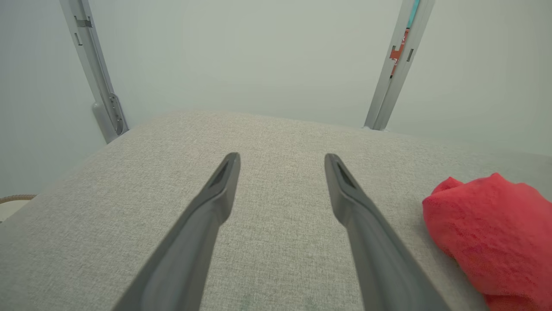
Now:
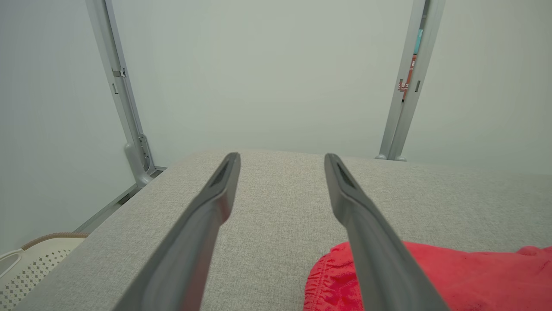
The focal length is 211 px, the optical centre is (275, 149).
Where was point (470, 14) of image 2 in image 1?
out of view
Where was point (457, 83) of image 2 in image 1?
[450, 54]
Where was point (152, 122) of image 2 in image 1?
[123, 80]
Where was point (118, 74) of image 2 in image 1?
[83, 24]
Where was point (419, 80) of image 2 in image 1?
[412, 48]
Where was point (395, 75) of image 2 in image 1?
[388, 41]
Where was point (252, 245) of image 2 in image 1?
hidden
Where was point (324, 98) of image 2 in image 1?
[312, 62]
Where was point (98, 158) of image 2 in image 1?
[61, 117]
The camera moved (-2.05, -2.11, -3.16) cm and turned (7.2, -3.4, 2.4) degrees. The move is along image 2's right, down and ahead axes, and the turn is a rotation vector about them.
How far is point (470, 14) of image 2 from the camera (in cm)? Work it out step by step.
In image 1: out of view, so can't triangulate
Depth by eye ≈ 53.7 cm
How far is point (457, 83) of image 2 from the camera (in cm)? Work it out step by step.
In image 1: (450, 54)
Lens distortion: too large to triangulate
Depth by eye ≈ 61.5 cm
